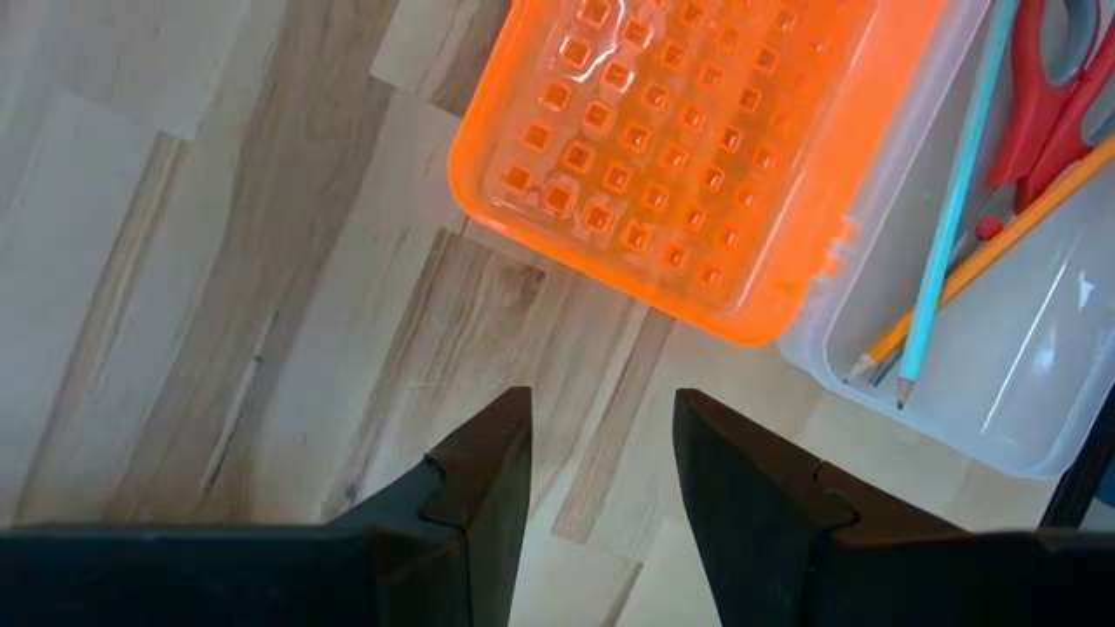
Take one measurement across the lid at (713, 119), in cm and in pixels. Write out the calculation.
Physical size ≈ 13.9 cm
Endpoints: (502, 34), (859, 179)
Size in pixels = √((859 − 502)² + (179 − 34)²) = 385 px
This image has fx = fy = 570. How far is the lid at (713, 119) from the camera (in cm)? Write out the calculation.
Depth = focal length × physical size ÷ size in pixels = 570 × 13.9 ÷ 385 = 20.6 cm
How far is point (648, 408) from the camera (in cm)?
23.1
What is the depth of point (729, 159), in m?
0.222
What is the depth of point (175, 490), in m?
0.204
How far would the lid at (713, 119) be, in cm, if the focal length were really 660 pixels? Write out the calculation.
Depth = focal length × physical size ÷ size in pixels = 660 × 13.9 ÷ 385 = 23.8 cm
